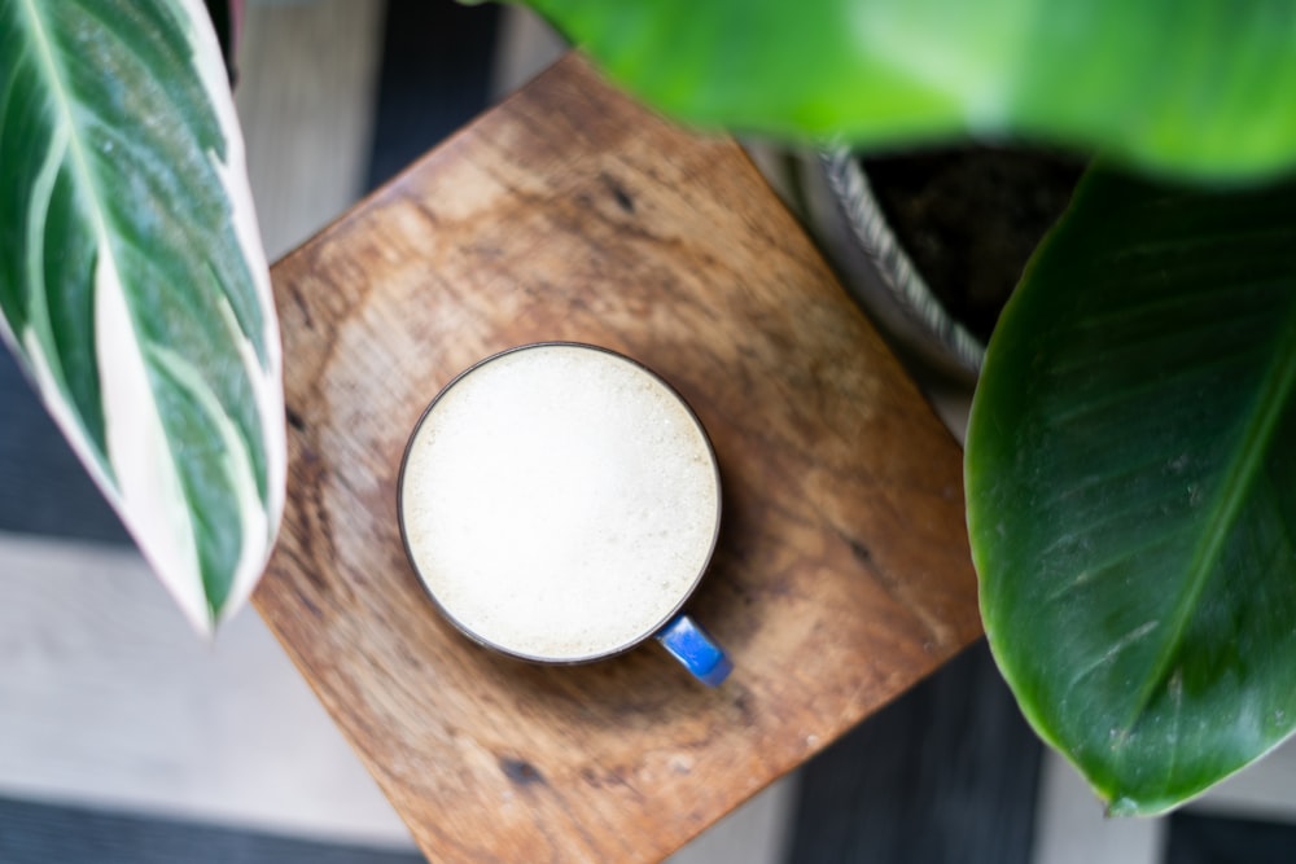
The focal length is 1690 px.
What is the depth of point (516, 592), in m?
0.493
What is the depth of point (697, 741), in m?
0.508
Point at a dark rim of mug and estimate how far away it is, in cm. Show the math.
Location: (516, 652)
Edge pixels: (410, 437), (700, 579)
Size in the image = sqrt((700 - 410)^2 + (579 - 437)^2) = 323 px
Real size: about 9.4 cm
Distance = focal length * real size / size in the image = 1690 * 9.4 / 323 = 49.2 cm
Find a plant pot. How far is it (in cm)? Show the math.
Location: (933, 248)
Edge pixels: (925, 152), (959, 437)
Size in the image = sqrt((959 - 925)^2 + (437 - 152)^2) = 287 px
Real size: about 9.8 cm
Distance = focal length * real size / size in the image = 1690 * 9.8 / 287 = 57.7 cm
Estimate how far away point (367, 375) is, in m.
0.517
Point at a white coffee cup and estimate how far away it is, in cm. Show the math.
Location: (564, 508)
Edge pixels: (450, 384), (722, 679)
Size in the image = sqrt((722 - 450)^2 + (679 - 384)^2) = 401 px
Real size: about 11.7 cm
Distance = focal length * real size / size in the image = 1690 * 11.7 / 401 = 49.3 cm
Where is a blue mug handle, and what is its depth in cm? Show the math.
Location: (695, 650)
Edge pixels: (666, 625), (725, 678)
Size in the image = sqrt((725 - 666)^2 + (678 - 625)^2) = 79 px
Real size: about 2.3 cm
Distance = focal length * real size / size in the image = 1690 * 2.3 / 79 = 49.2 cm
